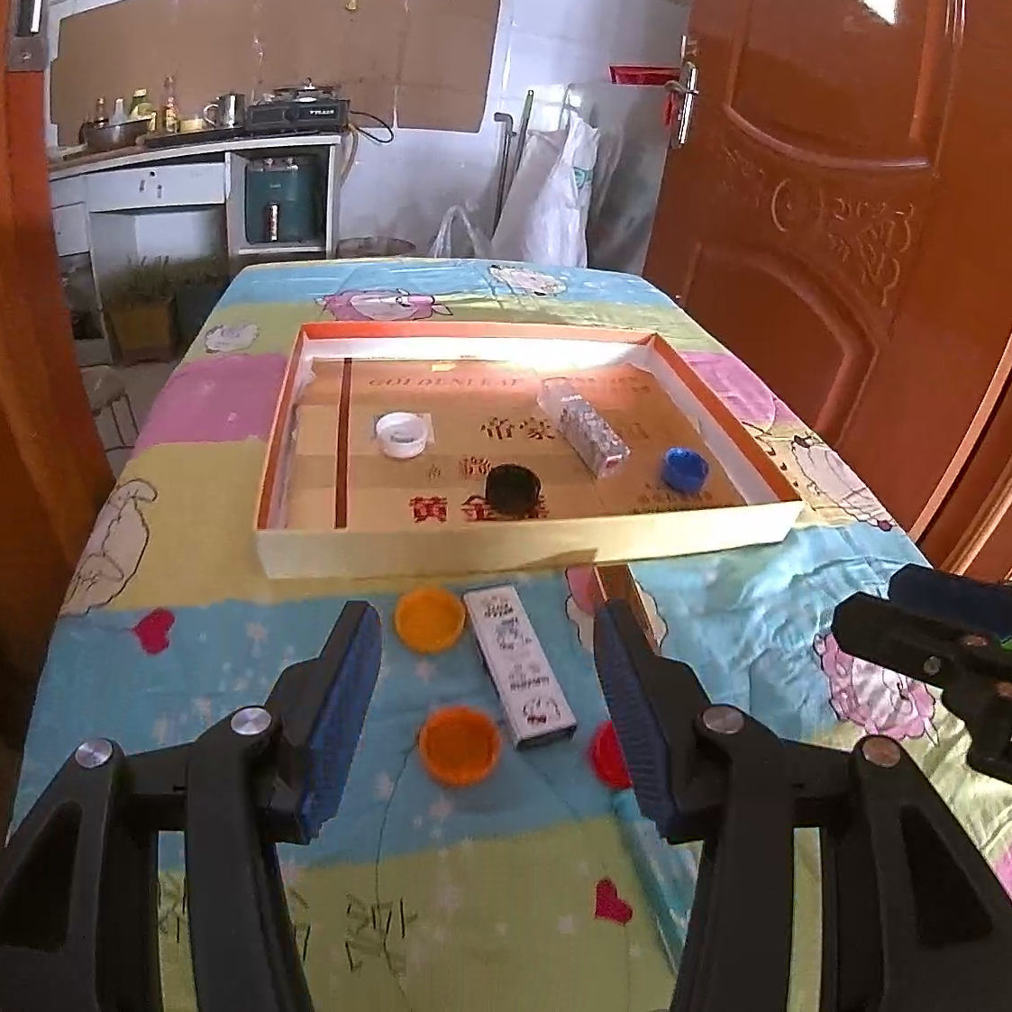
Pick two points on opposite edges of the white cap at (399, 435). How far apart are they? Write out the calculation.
True size ~ 3.4 cm
Edges: (374, 435), (432, 435)
Size in the image = 432 - 374 = 58 px
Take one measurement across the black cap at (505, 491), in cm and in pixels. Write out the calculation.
True size ~ 3.0 cm
Edges: (485, 491), (540, 491)
Size in the image = 540 - 485 = 55 px
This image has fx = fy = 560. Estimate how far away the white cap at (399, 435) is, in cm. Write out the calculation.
Depth = focal length * true size / size in the image = 560 * 3.4 / 58 = 32.8 cm
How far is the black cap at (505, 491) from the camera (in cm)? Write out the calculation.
Depth = focal length * true size / size in the image = 560 * 3.0 / 55 = 30.5 cm
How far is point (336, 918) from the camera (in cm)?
13.3
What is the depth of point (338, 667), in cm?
9.1
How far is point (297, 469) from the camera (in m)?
0.304
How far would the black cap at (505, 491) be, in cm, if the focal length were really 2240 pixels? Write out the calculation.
Depth = focal length * true size / size in the image = 2240 * 3.0 / 55 = 122.2 cm
